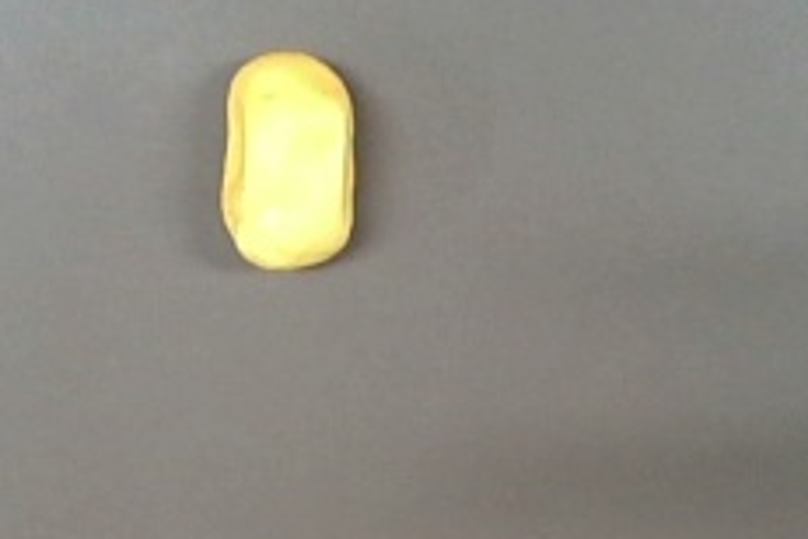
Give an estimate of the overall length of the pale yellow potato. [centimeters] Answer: about 8.8 cm
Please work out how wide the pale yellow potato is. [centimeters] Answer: about 5.2 cm
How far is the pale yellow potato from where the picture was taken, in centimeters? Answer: about 55.4 cm
